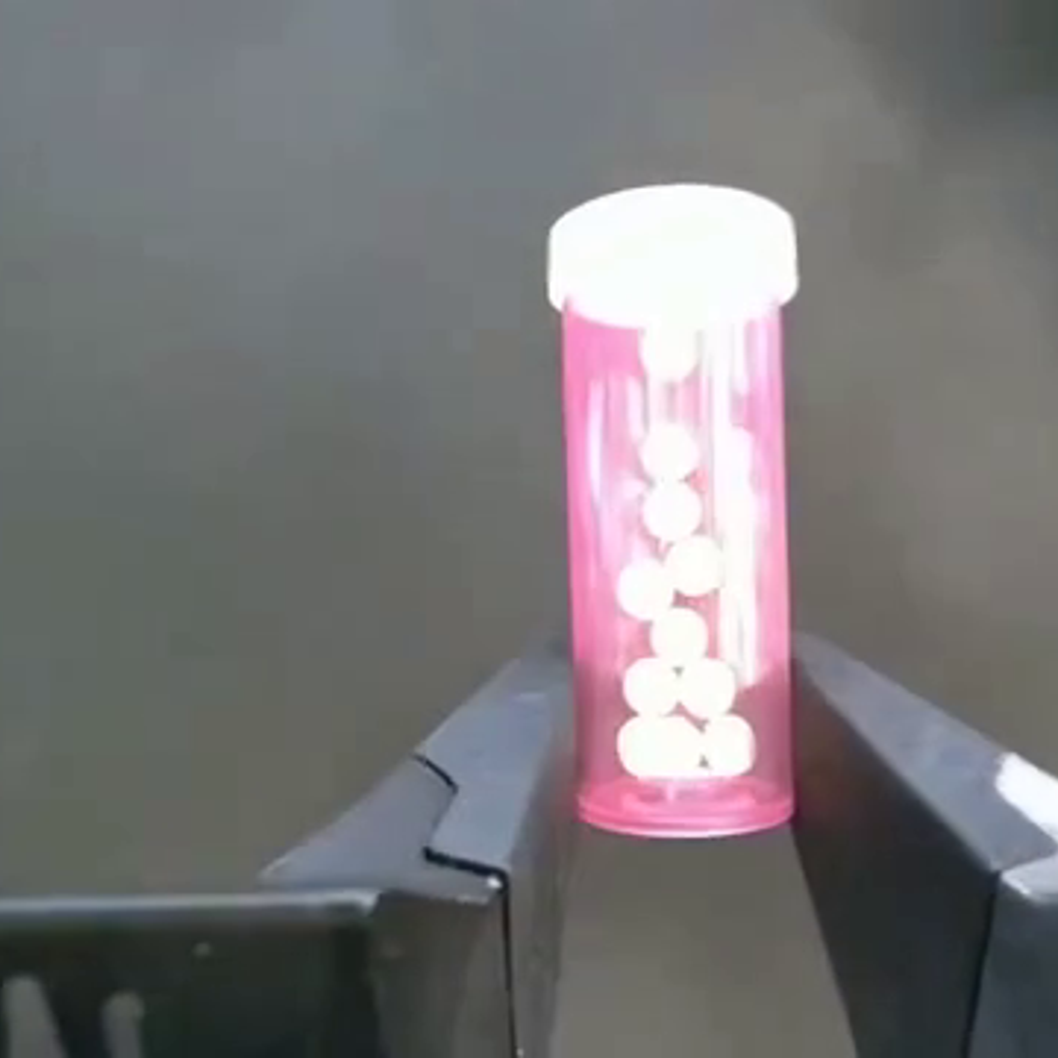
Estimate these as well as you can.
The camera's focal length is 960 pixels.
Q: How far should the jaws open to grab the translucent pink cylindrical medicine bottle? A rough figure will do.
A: 2 centimeters
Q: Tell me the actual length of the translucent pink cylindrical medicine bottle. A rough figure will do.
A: 7 centimeters
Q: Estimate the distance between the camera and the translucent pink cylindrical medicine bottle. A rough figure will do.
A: 10 centimeters
